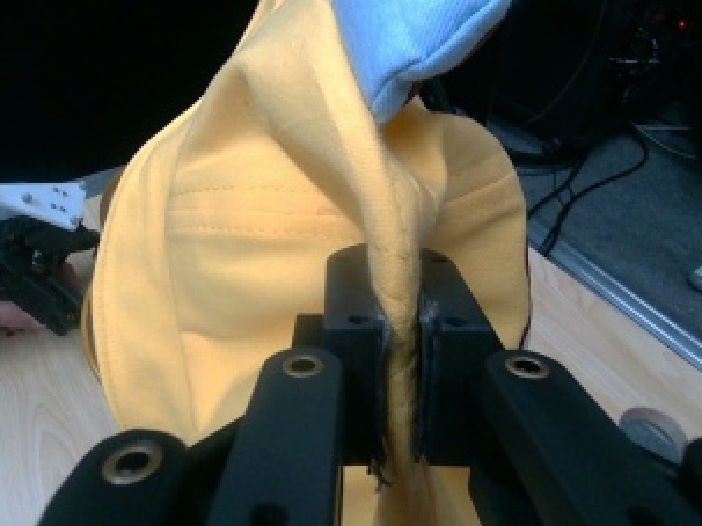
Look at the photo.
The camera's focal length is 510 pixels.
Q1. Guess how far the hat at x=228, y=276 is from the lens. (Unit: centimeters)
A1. The camera is 13.4 centimeters from the hat at x=228, y=276.

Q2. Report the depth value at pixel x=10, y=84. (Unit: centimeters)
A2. Roughly 107.2 centimeters from the viewpoint.

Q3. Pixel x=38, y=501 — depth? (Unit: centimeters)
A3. That's 35.2 centimeters.

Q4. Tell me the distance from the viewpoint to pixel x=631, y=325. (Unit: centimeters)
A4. About 46.4 centimeters from the camera.

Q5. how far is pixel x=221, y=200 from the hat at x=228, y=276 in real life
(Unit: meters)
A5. They're about 0.022 meters apart.

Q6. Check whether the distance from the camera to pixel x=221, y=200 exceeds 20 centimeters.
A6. No.

